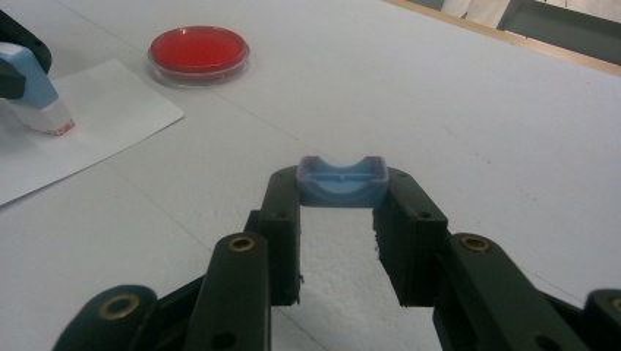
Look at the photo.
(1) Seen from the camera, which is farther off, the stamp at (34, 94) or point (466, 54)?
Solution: Point (466, 54).
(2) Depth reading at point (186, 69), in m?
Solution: Approximately 0.237 meters.
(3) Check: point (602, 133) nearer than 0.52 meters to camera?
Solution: Yes.
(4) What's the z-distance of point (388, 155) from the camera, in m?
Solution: Approximately 0.211 meters.
